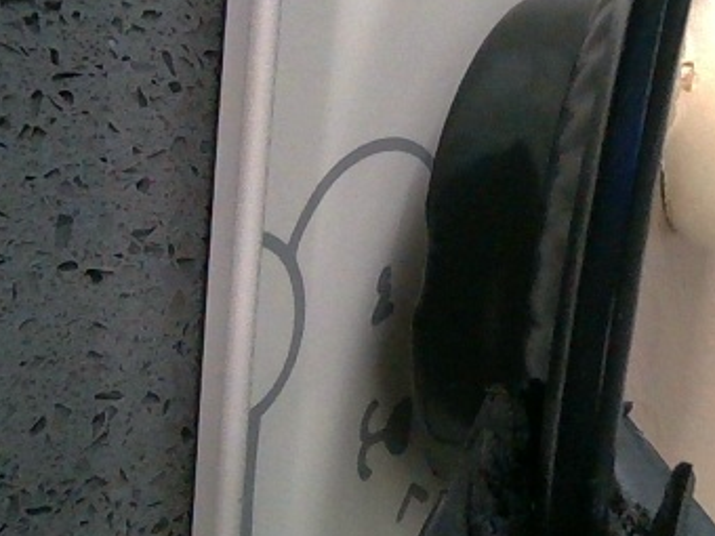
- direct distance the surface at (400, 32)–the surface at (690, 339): 4.5 inches
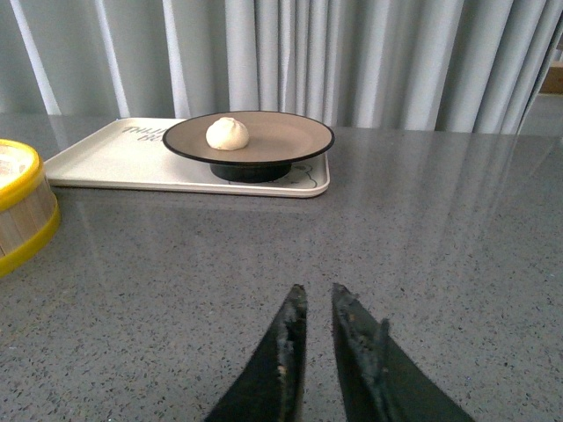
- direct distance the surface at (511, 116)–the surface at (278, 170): 19.7 inches
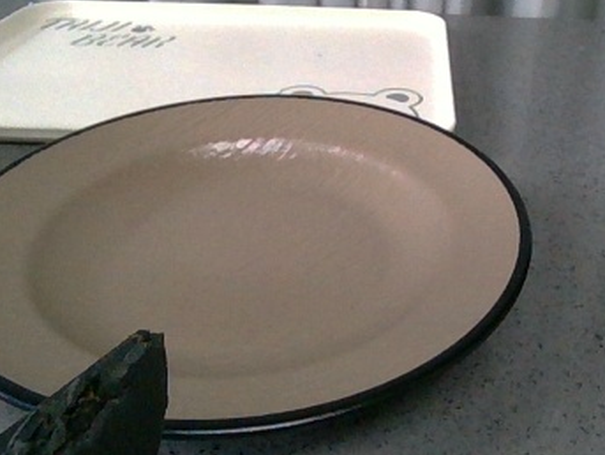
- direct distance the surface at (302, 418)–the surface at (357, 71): 15.1 inches
